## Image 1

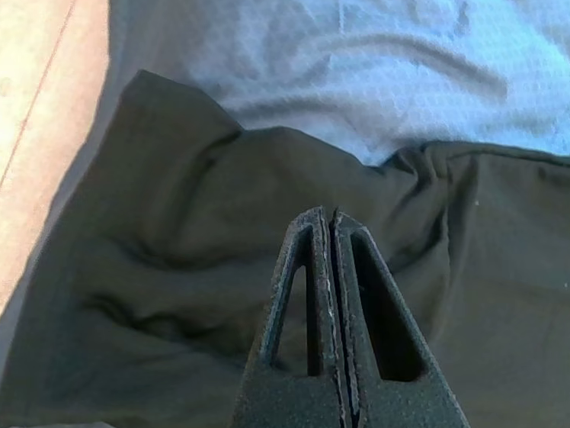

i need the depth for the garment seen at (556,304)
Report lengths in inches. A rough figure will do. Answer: 13 inches
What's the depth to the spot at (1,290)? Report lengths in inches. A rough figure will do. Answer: 25 inches
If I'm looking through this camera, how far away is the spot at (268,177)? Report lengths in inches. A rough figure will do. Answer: 8 inches
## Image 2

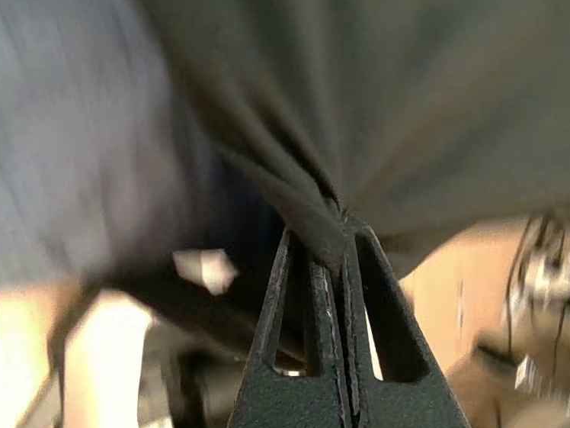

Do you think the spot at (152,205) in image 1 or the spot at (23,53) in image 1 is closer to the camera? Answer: the spot at (152,205) in image 1
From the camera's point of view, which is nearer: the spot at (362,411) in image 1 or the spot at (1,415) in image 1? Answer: the spot at (362,411) in image 1
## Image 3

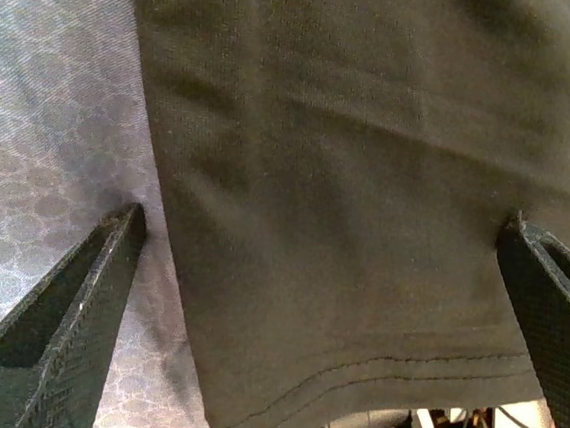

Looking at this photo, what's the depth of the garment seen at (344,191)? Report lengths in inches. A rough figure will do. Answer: 5 inches
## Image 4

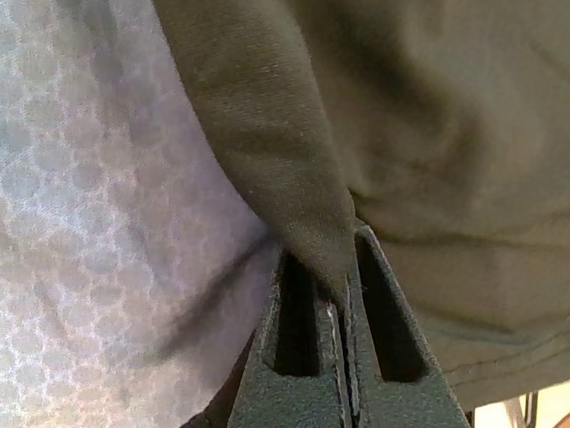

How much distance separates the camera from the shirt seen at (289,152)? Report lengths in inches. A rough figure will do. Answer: 4 inches
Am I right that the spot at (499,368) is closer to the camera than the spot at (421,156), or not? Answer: no
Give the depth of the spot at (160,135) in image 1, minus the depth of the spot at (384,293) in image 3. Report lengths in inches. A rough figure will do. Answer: 3 inches
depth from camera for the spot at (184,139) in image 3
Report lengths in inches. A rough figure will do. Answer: 4 inches
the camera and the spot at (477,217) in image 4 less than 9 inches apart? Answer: yes
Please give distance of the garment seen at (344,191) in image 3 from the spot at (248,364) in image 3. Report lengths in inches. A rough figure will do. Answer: 2 inches
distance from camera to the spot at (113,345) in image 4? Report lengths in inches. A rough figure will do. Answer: 5 inches
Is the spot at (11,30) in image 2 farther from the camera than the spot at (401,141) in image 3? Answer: yes
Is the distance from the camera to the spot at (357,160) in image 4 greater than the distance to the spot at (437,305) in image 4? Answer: no
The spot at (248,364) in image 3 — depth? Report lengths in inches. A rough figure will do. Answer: 6 inches
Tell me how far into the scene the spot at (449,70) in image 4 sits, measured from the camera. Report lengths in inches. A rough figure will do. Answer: 5 inches
